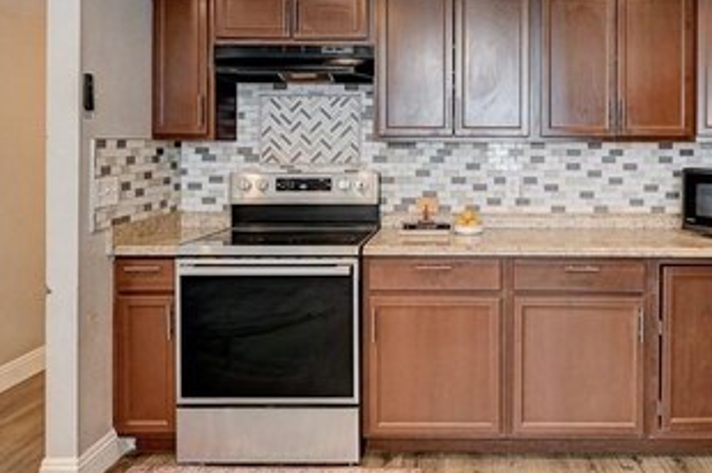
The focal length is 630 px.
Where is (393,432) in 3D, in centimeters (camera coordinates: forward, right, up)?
(292, 19, -84)

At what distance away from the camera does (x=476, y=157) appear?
3328 mm

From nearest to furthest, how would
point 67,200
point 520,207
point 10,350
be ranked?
1. point 67,200
2. point 520,207
3. point 10,350

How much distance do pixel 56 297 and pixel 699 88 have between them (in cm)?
300

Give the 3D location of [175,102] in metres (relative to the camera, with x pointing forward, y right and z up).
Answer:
(3.26, -0.88, 0.69)

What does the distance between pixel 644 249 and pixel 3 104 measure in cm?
357

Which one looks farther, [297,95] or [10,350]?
[10,350]

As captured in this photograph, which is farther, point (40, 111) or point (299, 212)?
point (40, 111)

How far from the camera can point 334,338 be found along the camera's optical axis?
2848 millimetres

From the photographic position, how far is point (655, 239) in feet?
9.28

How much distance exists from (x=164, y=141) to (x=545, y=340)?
7.01ft

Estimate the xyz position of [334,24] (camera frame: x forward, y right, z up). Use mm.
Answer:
(3093, -100, 1078)

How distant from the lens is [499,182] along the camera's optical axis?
10.9 ft

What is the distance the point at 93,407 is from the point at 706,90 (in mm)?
3105

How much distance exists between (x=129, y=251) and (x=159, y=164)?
0.60m

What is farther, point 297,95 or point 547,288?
point 297,95

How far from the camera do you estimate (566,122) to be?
9.77 ft

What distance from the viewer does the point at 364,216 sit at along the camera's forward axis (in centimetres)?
339

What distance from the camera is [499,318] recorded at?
2.78m

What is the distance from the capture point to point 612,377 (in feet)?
8.97

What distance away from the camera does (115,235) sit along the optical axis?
300cm

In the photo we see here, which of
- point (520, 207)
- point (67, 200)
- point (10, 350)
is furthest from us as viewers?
point (10, 350)

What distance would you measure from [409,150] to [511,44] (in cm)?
79
